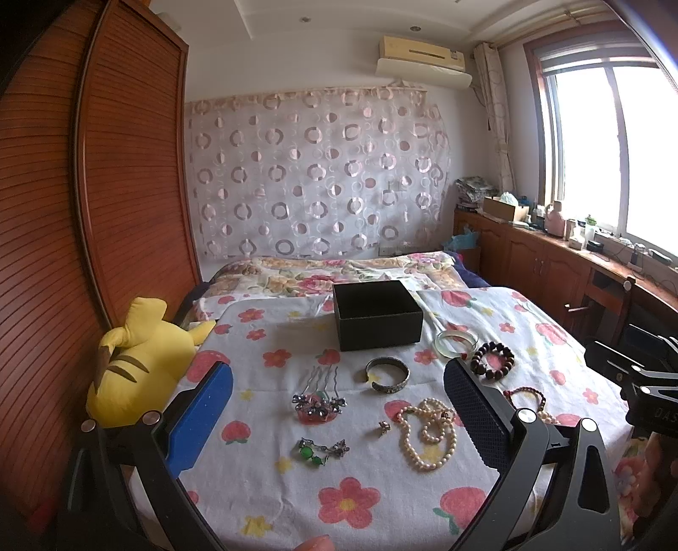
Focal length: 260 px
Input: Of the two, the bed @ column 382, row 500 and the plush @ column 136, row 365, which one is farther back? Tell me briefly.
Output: That would be the plush.
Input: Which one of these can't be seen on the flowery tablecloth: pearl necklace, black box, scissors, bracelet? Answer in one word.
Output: Scissors
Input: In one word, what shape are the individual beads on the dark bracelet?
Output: Round
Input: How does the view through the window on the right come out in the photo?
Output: Overexposed, washed-out white
